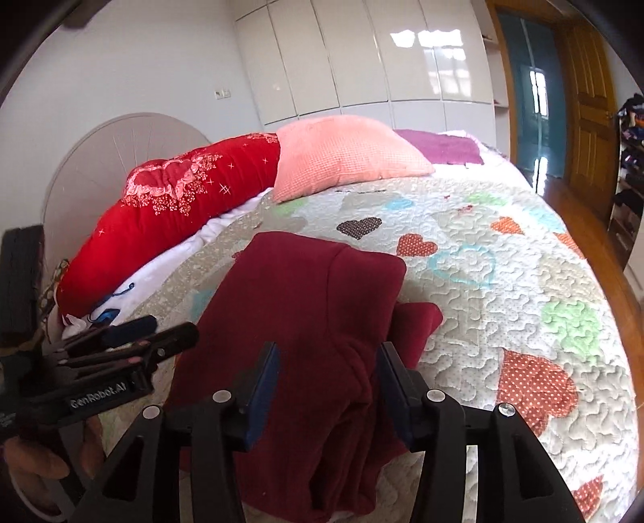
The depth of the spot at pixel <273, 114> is one thousand eight hundred forty-nine millimetres.
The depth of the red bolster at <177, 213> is five hundred ten millimetres.
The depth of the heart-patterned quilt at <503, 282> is two hundred thirty-nine millimetres.
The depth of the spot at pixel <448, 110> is one thousand three hundred eighty-eight millimetres.
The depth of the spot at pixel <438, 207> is three hundred ninety-eight millimetres.
